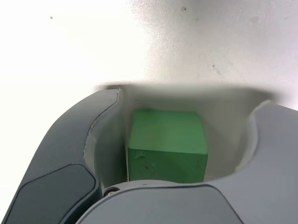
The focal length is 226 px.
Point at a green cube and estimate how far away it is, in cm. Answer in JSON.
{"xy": [167, 145], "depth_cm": 11.4}
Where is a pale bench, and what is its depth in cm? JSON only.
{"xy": [24, 43], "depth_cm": 13.7}
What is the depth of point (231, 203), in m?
0.055
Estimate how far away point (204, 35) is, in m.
0.118
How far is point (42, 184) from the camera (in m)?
0.069
